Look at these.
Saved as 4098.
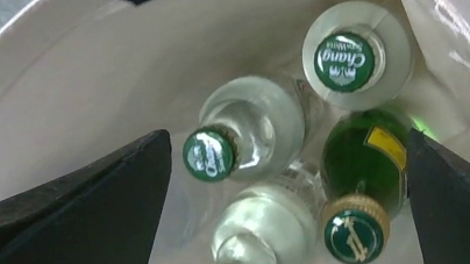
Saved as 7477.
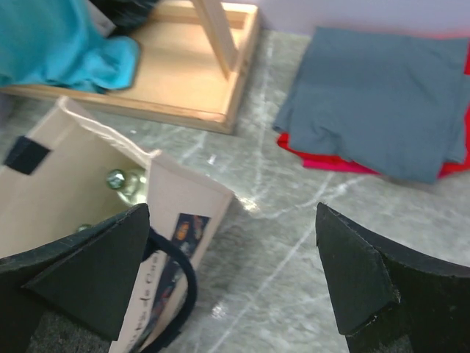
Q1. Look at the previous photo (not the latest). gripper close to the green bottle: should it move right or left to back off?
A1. left

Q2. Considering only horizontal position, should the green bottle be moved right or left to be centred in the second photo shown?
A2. right

